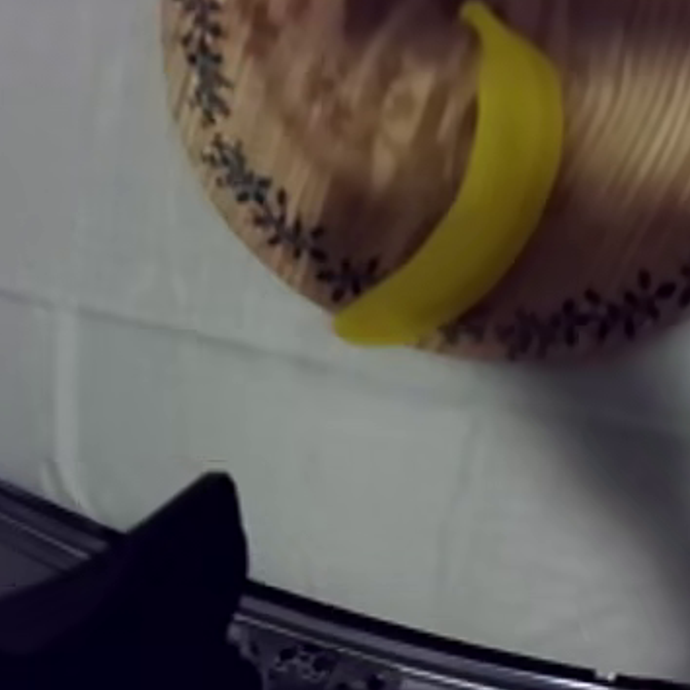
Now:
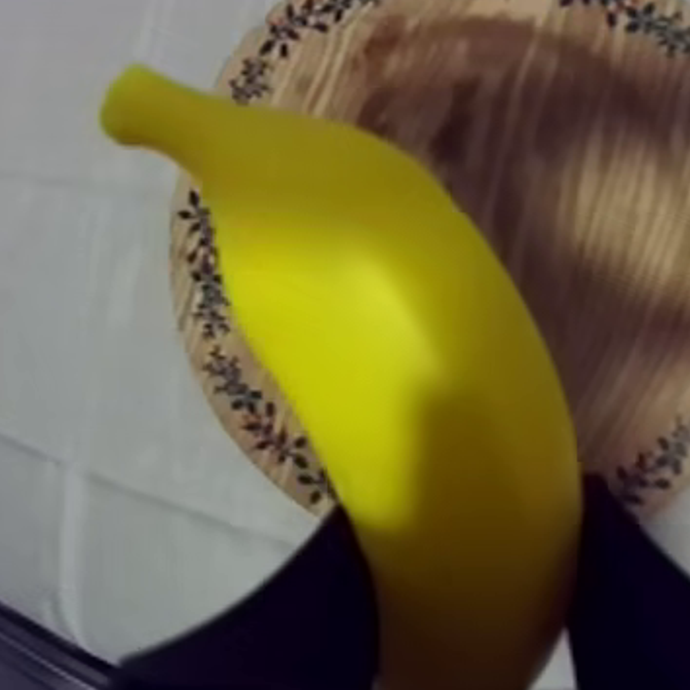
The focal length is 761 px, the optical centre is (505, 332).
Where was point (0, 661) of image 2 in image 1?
[3, 545]
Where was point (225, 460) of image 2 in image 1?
[232, 269]
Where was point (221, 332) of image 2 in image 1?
[222, 117]
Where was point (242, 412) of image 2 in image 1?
[249, 205]
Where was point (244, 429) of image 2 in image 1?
[252, 224]
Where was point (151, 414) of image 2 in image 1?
[147, 228]
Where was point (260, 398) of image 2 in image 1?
[269, 186]
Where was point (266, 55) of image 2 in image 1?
out of view
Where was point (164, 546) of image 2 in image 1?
[169, 382]
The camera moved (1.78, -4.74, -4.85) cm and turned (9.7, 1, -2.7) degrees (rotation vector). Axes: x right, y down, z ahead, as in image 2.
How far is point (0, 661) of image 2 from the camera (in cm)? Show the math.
Match in image 1: (3, 545)
Lens distortion: too large to triangulate
Depth by eye ≈ 43.7 cm
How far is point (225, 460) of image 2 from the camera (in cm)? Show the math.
Match in image 1: (232, 269)
Lens distortion: too large to triangulate
Depth by eye ≈ 38.8 cm
